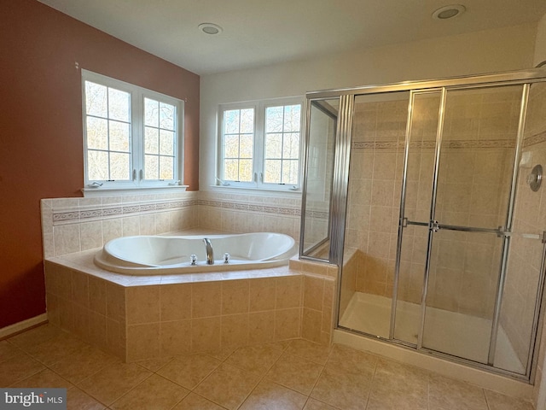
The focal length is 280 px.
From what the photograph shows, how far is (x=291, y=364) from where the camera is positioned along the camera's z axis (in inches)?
72.5

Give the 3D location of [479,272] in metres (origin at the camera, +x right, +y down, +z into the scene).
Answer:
(1.55, 0.50, 2.13)

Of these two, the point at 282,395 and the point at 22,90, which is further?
the point at 22,90

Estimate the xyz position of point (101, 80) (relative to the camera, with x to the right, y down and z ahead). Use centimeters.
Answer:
(-148, -107, 245)

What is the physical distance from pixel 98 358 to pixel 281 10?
8.69 ft

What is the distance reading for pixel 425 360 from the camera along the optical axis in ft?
6.03

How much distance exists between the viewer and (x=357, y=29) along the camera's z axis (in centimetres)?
223

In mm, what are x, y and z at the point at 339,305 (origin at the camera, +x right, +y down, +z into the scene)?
(506, 757, 2148)

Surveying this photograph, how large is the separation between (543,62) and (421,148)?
2.86 ft

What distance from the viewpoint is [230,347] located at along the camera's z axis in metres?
1.98

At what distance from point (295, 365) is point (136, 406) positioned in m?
0.93

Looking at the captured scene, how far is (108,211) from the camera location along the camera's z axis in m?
2.61

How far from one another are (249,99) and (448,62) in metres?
1.88

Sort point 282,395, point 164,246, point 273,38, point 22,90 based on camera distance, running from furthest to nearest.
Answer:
point 164,246 > point 273,38 > point 22,90 > point 282,395

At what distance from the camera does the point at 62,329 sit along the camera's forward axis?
7.02ft

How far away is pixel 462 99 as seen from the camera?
1959 mm

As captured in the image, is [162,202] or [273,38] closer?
[273,38]

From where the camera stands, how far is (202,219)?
3.57 metres

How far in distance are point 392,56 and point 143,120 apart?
241cm

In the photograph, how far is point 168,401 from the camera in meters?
1.50

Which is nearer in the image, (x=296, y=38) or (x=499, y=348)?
(x=499, y=348)

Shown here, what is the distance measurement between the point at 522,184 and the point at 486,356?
1115 mm

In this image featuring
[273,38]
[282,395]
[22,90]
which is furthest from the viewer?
[273,38]
